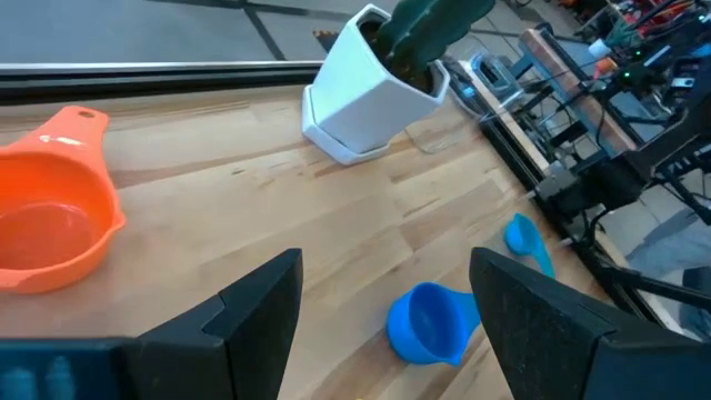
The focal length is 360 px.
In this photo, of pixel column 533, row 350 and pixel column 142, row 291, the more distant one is pixel column 142, row 291.
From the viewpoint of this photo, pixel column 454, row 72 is 76.6cm away.
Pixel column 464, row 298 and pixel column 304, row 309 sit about 17.4cm from each other.
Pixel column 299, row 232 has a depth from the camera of 37.2cm.
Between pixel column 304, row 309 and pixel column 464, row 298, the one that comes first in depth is pixel column 304, row 309.
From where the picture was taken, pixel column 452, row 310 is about 37.6cm away.
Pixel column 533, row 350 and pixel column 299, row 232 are 31.2cm apart.
